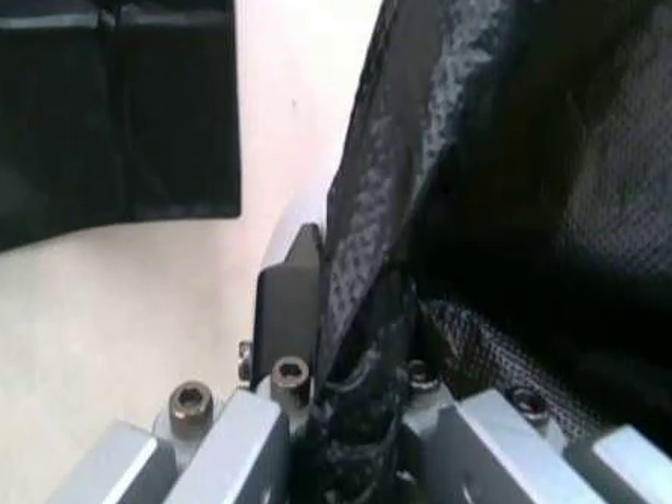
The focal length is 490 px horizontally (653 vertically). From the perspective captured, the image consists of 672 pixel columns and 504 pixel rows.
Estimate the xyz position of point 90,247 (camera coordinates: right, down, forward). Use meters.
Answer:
(-0.202, -0.003, 0.383)

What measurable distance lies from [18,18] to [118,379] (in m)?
0.237

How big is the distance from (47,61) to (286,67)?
0.213 metres

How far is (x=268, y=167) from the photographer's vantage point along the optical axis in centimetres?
47.7

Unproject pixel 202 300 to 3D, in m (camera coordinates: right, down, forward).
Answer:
(-0.130, 0.035, 0.465)

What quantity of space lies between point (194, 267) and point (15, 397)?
16.9 cm

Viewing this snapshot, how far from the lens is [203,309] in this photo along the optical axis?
0.469 metres

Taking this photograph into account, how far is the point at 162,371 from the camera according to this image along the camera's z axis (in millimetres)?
452

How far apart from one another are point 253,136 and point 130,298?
0.520ft

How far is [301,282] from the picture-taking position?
0.118 m

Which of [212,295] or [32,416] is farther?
[212,295]

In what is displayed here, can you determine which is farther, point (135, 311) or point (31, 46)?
point (135, 311)

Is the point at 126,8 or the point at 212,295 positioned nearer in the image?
the point at 126,8

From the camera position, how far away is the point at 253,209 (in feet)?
1.580

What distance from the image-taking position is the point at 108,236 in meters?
0.392

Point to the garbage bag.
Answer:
(572,146)

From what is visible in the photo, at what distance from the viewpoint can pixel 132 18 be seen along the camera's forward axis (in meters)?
0.324

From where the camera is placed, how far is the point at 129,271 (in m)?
0.409
